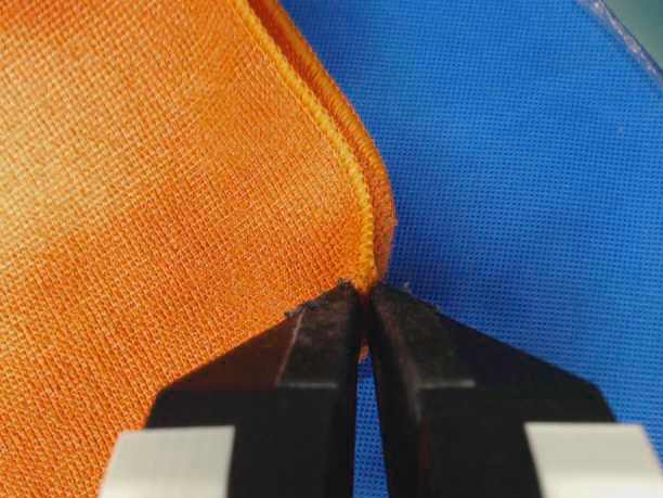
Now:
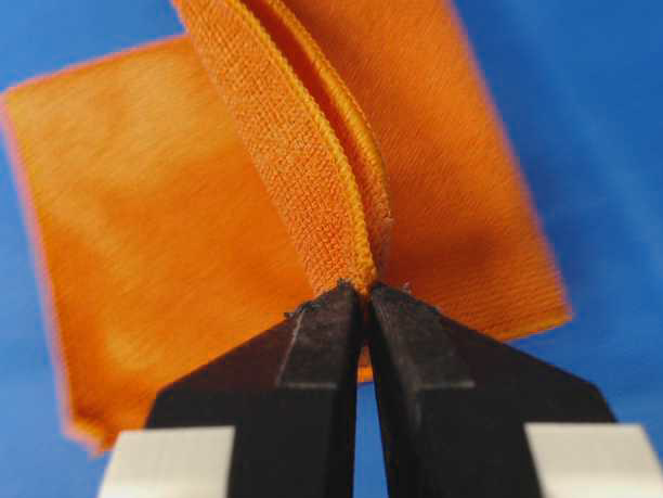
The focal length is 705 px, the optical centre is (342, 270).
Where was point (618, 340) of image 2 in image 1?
out of view
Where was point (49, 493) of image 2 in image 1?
out of view
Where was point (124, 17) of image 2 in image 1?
out of view
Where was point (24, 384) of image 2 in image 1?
out of view
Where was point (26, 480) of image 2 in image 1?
out of view
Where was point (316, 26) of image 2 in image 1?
out of view
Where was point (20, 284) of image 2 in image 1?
out of view
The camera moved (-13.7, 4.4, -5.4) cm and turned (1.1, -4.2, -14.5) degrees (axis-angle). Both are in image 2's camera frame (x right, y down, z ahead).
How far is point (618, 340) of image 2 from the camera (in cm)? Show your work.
Same point in image 1: out of view, so can't triangulate
Depth by eye ≈ 23.0 cm
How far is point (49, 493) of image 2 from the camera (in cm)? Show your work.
Same point in image 1: out of view, so can't triangulate
Depth by eye ≈ 23.1 cm
